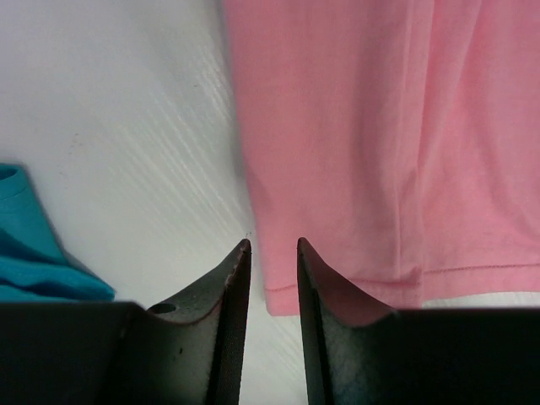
Would the right arm have the shorter reach to the pink fabric located at 389,114, if arms stood at the photo's left and right edges? Return JSON. -> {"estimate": "yes"}
If the photo were mistakenly rotated 180 degrees and then flipped left-to-right, which side of centre would the teal cloth located at 36,273 be on, right or left? Return JSON. -> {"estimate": "left"}
